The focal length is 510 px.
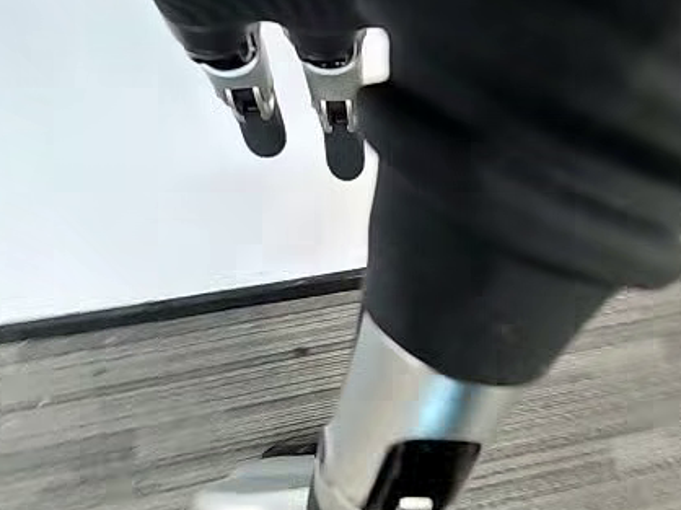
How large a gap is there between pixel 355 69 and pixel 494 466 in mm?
518

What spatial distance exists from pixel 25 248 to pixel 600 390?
61.4 cm

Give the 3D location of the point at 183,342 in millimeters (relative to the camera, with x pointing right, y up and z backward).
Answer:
(-172, -98, -575)

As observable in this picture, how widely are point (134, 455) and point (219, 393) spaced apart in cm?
10.4

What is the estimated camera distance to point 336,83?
0.158m

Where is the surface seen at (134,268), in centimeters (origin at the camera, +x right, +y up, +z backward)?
(-20.0, -1.4, -51.9)

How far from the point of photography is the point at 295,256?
20.95 inches

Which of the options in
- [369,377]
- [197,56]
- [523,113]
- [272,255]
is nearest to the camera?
[523,113]

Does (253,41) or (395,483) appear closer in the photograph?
(395,483)

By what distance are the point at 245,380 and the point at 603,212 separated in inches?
21.42

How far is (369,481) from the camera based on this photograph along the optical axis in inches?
3.39

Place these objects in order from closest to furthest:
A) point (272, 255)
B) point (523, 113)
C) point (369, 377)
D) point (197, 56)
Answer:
point (523, 113) → point (369, 377) → point (197, 56) → point (272, 255)

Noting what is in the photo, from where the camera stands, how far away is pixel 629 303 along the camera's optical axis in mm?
604

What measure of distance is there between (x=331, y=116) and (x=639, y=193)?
0.128m

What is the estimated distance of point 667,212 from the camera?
61 mm

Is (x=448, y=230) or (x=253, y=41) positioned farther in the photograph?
(x=253, y=41)

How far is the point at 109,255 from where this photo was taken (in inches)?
19.70

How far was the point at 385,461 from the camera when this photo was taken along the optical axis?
8.3 cm

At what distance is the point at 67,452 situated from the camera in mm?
540

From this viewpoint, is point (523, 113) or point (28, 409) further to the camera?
point (28, 409)

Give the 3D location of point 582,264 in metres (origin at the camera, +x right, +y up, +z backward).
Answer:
(0.030, -0.001, -0.061)

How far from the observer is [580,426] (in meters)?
0.563

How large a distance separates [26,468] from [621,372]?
26.08 inches
